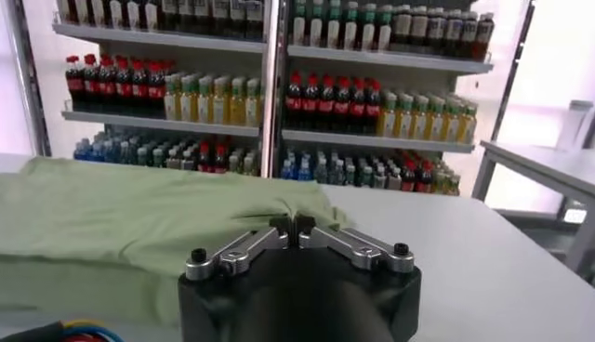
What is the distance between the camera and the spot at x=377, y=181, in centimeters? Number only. 137.6
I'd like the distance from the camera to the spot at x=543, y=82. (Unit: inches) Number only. 68.1
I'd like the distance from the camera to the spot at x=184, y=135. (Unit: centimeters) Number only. 159.0
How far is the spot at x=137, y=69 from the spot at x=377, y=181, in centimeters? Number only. 115.5
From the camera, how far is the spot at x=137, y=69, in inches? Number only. 50.8
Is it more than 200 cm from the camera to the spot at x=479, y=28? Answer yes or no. no
